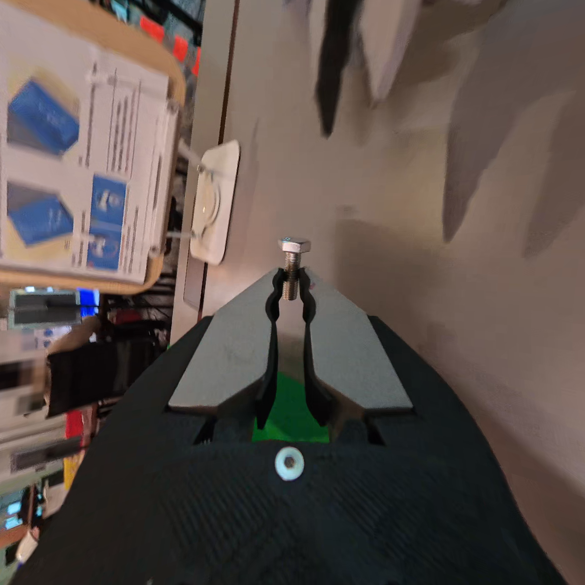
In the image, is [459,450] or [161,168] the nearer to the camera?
[459,450]

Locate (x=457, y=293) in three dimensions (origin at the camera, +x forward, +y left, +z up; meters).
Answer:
(0.195, -0.131, -0.001)

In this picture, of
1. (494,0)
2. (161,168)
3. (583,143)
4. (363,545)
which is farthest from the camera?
(161,168)

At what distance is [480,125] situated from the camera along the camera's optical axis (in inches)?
7.41

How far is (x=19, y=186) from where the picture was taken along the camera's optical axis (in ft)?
0.979

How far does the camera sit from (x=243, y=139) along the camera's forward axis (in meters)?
0.434

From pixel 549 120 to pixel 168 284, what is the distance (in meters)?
2.086

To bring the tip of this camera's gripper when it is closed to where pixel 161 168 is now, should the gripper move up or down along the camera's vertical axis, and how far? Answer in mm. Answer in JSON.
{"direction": "up", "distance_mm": 158}

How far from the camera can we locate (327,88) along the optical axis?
0.448 ft

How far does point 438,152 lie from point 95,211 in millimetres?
414

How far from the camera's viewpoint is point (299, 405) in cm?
24.6

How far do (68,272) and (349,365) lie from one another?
42.4cm

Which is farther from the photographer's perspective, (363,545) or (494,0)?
(494,0)

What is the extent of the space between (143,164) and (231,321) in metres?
0.364

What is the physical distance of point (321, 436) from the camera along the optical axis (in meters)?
0.196

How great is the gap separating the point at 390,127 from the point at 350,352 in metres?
0.254

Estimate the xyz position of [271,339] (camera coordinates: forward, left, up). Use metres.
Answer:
(0.085, 0.007, -0.016)

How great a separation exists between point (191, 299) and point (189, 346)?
0.533 meters

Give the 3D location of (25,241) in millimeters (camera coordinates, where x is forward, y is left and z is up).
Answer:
(313, 340, 66)

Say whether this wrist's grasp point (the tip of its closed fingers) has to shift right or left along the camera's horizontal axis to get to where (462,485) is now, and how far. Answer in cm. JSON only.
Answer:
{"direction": "right", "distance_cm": 3.5}

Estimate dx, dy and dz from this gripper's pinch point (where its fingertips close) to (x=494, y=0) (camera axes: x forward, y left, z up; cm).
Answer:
(3.2, -15.2, 20.5)

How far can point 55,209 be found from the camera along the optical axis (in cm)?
31.7

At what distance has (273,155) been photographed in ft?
1.218

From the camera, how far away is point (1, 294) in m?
2.616

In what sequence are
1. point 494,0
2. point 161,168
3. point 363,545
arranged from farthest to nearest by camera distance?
point 161,168 > point 494,0 > point 363,545

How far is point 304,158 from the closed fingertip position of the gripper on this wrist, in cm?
23.5

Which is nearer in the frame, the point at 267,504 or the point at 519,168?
the point at 267,504
